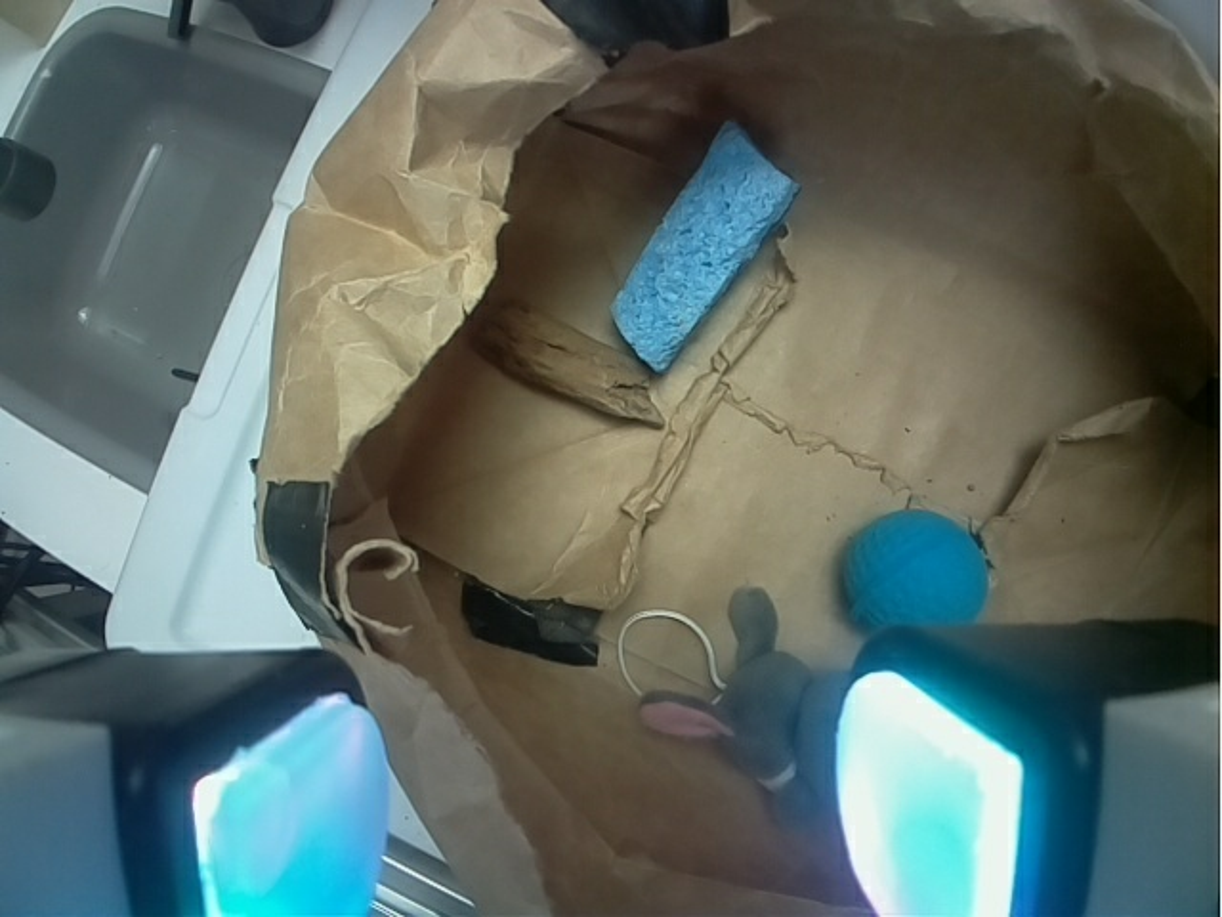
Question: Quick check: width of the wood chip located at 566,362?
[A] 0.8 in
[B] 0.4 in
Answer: A

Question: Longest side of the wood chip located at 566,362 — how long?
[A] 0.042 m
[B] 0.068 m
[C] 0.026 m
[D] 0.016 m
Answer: B

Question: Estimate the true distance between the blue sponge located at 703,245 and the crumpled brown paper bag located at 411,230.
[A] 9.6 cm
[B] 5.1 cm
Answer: A

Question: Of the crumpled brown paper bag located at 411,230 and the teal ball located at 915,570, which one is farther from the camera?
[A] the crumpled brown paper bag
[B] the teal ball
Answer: B

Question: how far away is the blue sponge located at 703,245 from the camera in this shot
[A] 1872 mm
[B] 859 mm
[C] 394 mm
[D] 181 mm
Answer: D

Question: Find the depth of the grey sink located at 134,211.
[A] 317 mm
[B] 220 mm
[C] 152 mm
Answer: A

